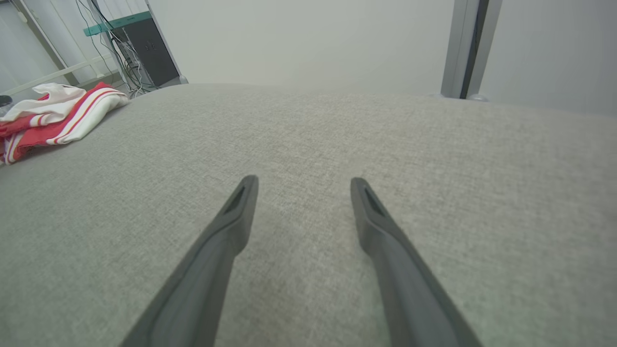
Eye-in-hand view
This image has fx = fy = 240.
**How much extra depth does point 132,64 have over point 418,165? [centimetres]**
157.4 cm

**Estimate the distance between the camera and point 315,223. [centimetres]**
10.7 cm

**Need depth of point 297,209 from the camera. [centimetres]**
11.6 cm

